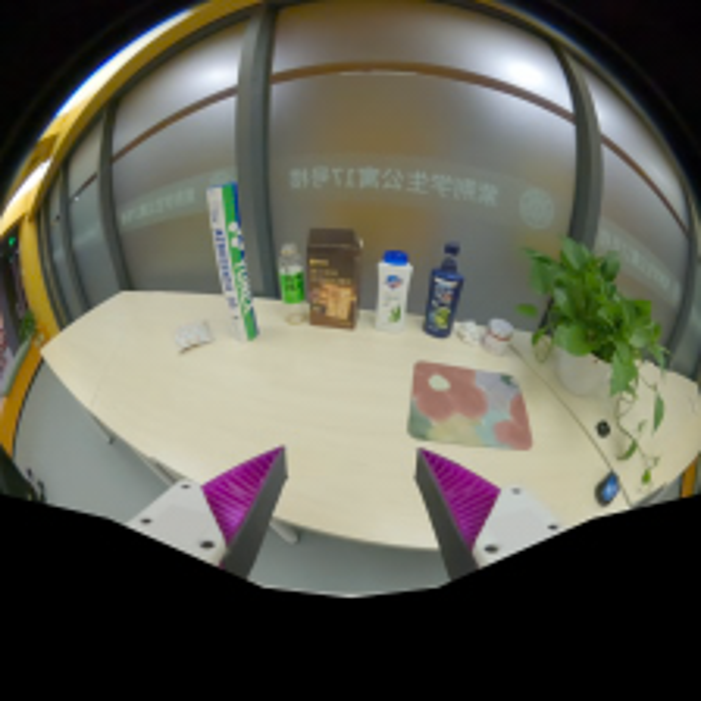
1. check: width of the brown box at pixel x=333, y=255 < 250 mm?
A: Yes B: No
A
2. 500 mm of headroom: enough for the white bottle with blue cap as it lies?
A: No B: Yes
B
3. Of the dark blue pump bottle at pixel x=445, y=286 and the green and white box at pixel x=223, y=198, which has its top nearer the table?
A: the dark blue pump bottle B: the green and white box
A
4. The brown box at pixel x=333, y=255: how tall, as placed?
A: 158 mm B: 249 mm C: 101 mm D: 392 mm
B
